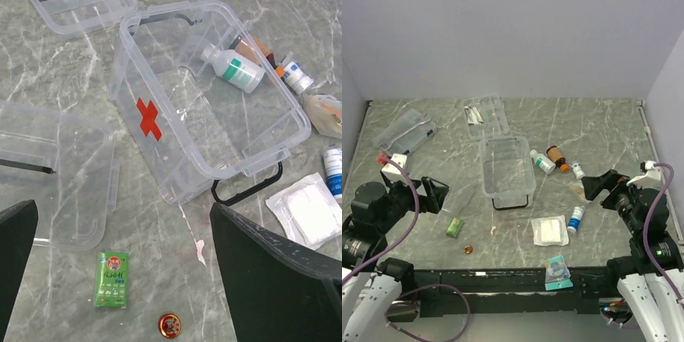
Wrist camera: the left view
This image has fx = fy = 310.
camera range to the green sachet at <111, 279>: 13 in.
longest side of the green sachet at <111, 279>: 2 in.
the green sachet at <111, 279> distance from the small copper disc at <169, 325>: 3 in.
the small copper disc at <169, 325> observed depth: 14 in.
